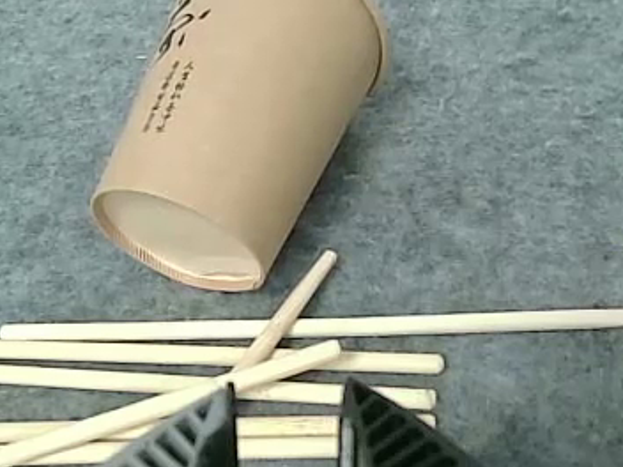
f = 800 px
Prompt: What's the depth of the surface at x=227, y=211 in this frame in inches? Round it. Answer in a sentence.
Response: The depth at the surface at x=227, y=211 is 8 inches.

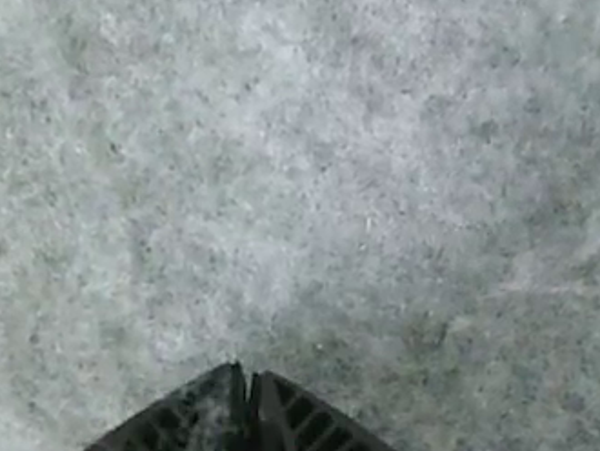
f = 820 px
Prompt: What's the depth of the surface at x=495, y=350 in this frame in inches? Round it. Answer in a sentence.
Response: The depth at the surface at x=495, y=350 is 6 inches.

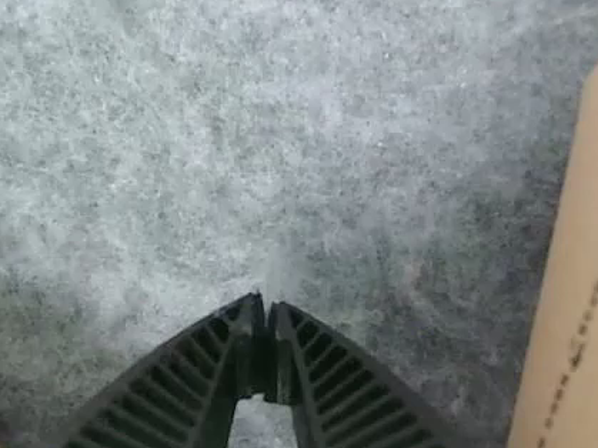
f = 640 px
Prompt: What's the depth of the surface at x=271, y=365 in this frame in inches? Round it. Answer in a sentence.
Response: The depth at the surface at x=271, y=365 is 5 inches.

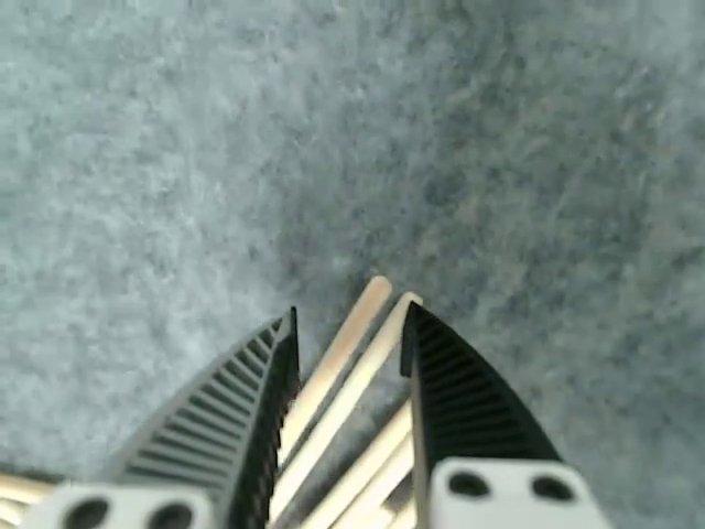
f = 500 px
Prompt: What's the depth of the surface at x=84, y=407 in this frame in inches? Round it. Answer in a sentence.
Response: The depth at the surface at x=84, y=407 is 6 inches.

